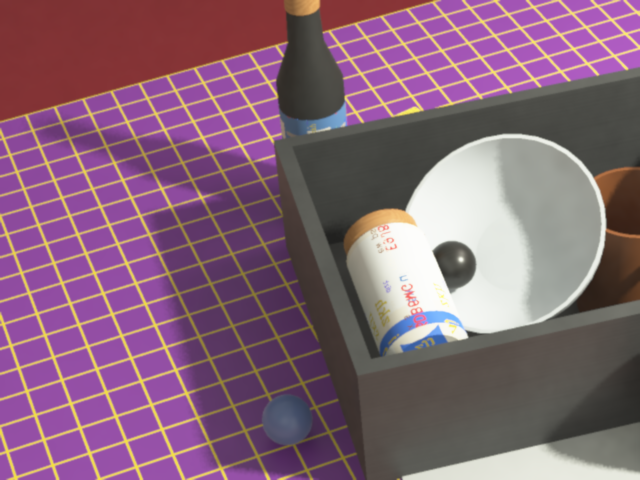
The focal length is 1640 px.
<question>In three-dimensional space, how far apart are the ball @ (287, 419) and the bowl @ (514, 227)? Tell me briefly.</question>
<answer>It comes to 25 cm.</answer>
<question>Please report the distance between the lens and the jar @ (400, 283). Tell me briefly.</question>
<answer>Maybe 123 cm.</answer>
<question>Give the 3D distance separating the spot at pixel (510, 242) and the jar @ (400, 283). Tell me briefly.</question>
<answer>They're about 15 cm apart.</answer>
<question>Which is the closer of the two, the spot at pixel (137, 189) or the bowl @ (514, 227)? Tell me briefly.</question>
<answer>It looks like the bowl @ (514, 227) is nearer.</answer>
